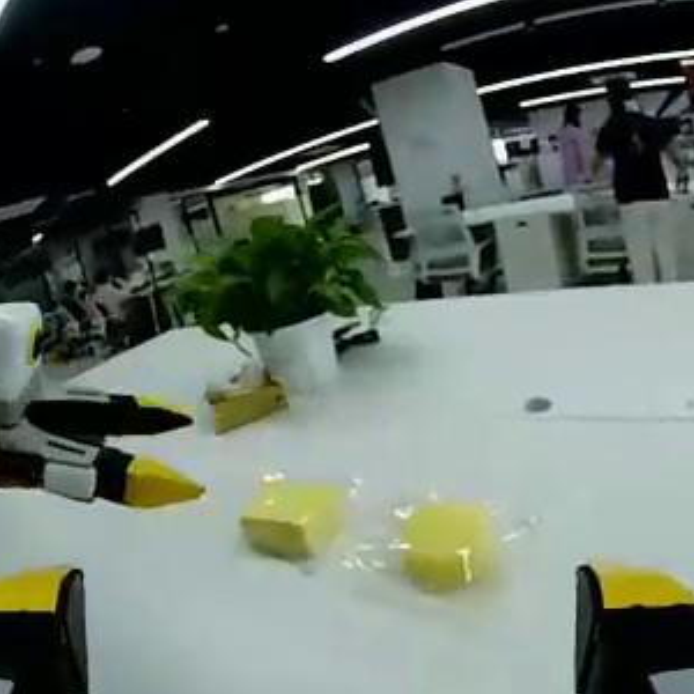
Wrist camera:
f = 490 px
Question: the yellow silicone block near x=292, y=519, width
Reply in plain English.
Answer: 9.9cm, roughly.

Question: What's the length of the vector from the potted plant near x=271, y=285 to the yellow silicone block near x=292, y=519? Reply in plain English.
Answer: roughly 41.3cm

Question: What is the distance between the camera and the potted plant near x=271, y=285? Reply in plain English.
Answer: Close to 76.1cm.

